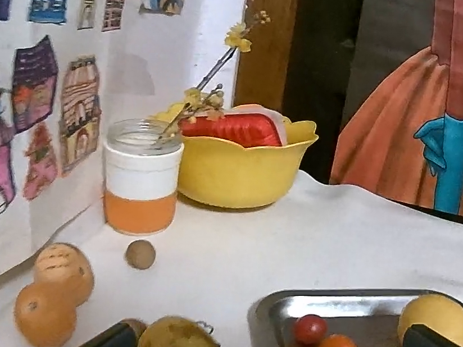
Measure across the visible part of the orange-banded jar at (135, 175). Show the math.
Actual size ≈ 7.9 cm
Opposite edges: (102, 174), (178, 178)
Size in pixels = √((178 − 102)² + (178 − 174)²) = 76 px
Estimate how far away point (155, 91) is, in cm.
50.2
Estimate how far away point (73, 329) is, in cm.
26.6
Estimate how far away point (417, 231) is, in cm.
55.1
